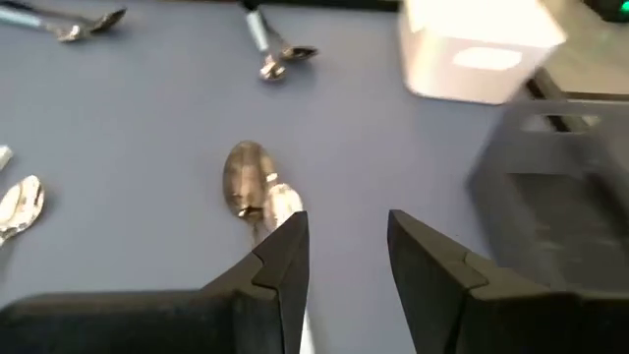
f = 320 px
> I'd like the distance from the camera to the spot at pixel x=242, y=206. Answer in a sentence.
The spot at pixel x=242, y=206 is at a depth of 10.0 in.
> I'd like the distance from the camera to the spot at pixel x=627, y=312. Answer in a sentence.
The spot at pixel x=627, y=312 is at a depth of 1.3 in.
> I'd like the distance from the camera to the spot at pixel x=100, y=72. Answer in a sentence.
The spot at pixel x=100, y=72 is at a depth of 14.3 in.
> I'd like the distance from the camera to the spot at pixel x=302, y=234. Answer in a sentence.
The spot at pixel x=302, y=234 is at a depth of 3.4 in.
